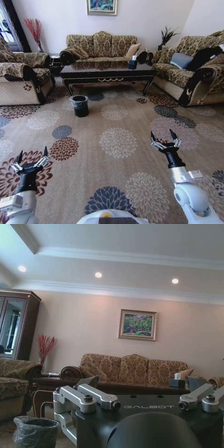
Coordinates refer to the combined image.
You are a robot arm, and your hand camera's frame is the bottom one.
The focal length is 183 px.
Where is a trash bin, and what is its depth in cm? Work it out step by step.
Position in the image: (36, 431)
Endpoints: (15, 432), (57, 432)
Apparent span = 57 - 15 = 42 px
True span ≈ 24.0 cm
Distance from the camera = focal length * true span / apparent span = 183 * 24.0 / 42 = 104.6 cm
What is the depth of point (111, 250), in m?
3.05
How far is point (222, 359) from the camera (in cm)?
377.8
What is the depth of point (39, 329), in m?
3.85
